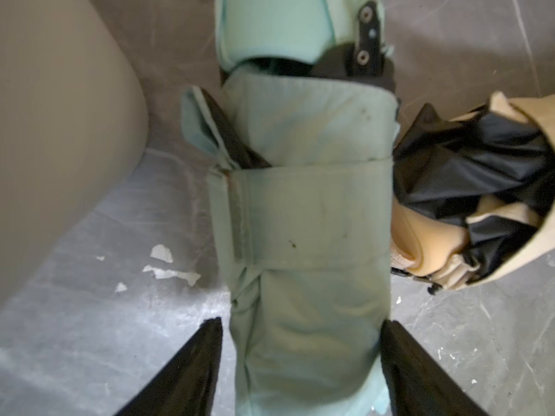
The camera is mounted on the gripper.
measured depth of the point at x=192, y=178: 4 inches.
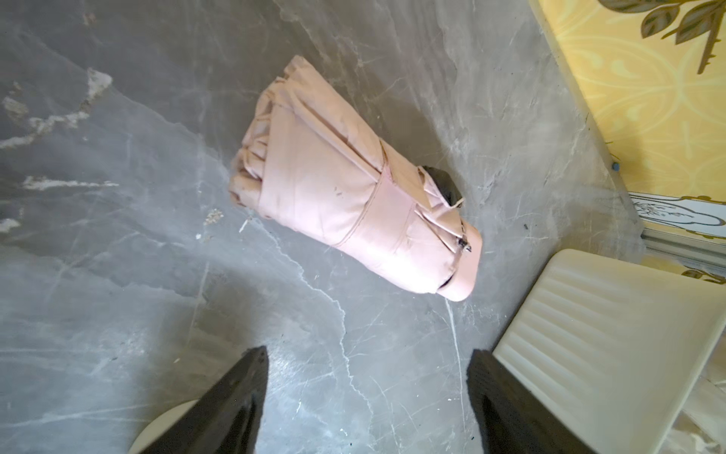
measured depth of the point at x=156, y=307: 5 inches.
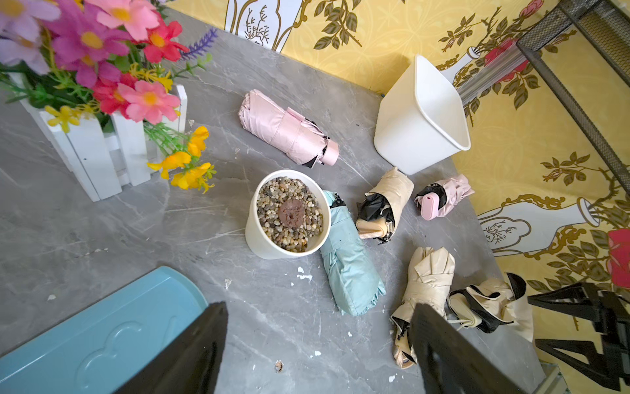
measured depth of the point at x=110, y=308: 8 inches.
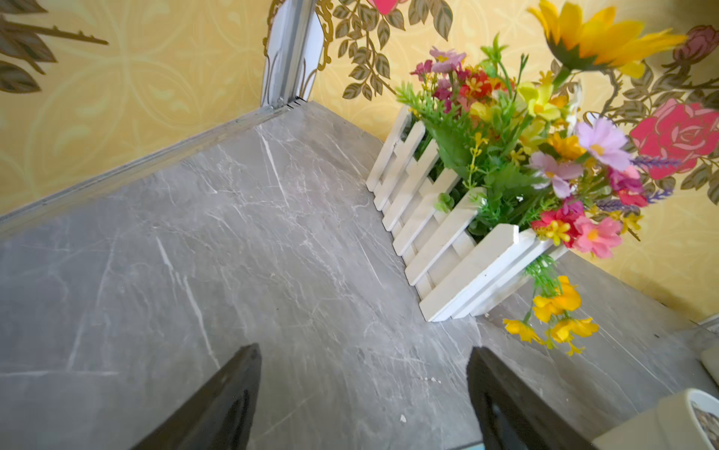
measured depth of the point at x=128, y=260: 7 inches.
